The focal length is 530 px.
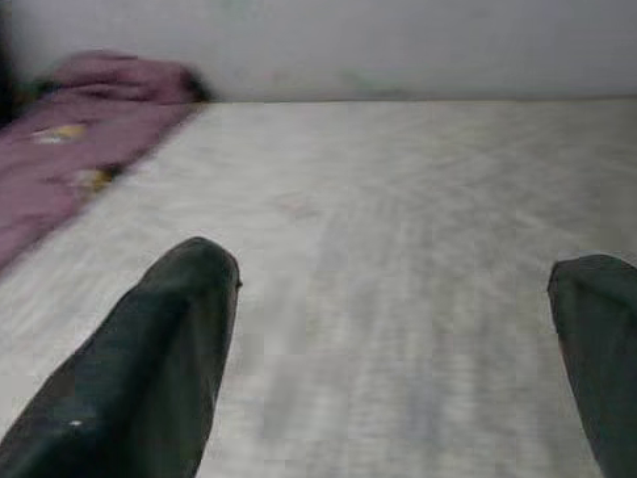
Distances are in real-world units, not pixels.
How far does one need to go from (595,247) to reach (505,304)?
0.203 metres

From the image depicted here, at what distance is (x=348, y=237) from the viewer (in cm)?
86.6

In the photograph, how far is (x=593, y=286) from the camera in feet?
0.275

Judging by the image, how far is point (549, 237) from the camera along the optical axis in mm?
815

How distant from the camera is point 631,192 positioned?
35.08 inches

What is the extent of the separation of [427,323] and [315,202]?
359mm

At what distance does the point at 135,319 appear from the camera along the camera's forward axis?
0.071 metres

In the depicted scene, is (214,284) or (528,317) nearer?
(214,284)

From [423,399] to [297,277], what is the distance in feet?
0.926

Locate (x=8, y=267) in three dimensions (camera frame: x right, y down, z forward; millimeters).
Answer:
(-510, 47, 908)

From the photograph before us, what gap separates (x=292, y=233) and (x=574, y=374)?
0.802 metres

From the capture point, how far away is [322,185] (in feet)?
3.339

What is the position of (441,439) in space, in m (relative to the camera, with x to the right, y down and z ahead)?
(0.128, 0.207, 0.541)

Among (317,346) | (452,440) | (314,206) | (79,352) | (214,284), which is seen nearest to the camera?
(79,352)

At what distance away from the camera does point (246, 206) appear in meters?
0.980

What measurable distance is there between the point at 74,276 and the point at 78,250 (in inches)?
2.94

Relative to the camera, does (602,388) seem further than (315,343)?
No

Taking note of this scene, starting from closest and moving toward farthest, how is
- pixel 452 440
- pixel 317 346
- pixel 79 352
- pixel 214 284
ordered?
pixel 79 352, pixel 214 284, pixel 452 440, pixel 317 346

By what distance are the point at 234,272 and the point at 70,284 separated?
2.726 ft

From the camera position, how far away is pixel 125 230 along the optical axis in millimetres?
959

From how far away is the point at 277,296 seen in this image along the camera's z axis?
76.5 centimetres

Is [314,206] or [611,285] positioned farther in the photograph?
[314,206]

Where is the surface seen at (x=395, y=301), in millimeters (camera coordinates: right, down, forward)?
(107, 86, 727)
